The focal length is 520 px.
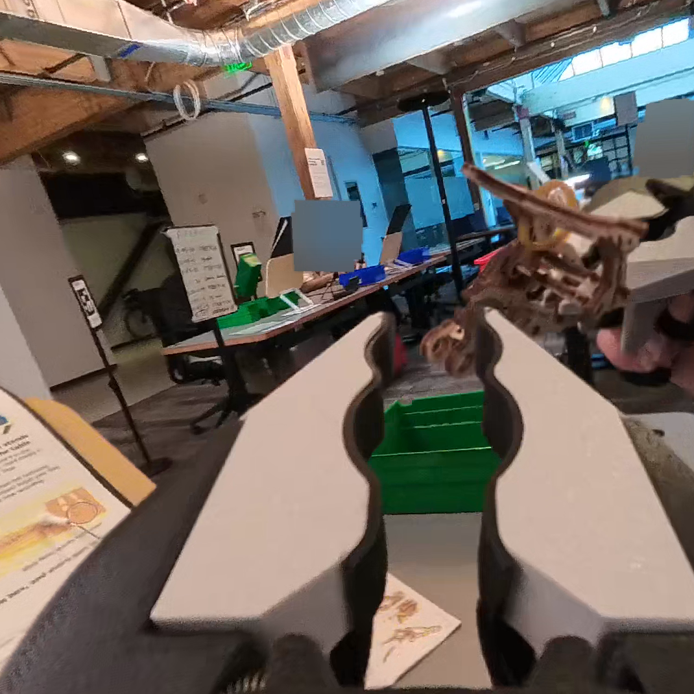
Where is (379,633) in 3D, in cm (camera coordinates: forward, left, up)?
(52.5, -3.8, -29.6)

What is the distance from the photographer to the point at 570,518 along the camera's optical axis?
0.227 feet

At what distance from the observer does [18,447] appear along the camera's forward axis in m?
0.518

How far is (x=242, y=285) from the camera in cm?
418.4

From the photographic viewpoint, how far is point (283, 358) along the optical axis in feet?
11.979

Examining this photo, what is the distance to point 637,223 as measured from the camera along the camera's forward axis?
142 millimetres

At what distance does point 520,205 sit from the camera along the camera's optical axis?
151 millimetres

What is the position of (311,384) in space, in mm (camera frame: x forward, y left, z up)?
(105, 6, -8)

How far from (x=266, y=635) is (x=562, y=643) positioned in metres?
0.035

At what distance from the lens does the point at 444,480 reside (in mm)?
681

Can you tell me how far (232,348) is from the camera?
2754mm

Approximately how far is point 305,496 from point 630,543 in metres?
0.047

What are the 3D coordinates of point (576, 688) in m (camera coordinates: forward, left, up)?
(0.050, -0.024, -0.036)

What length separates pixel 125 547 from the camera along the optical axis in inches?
3.00
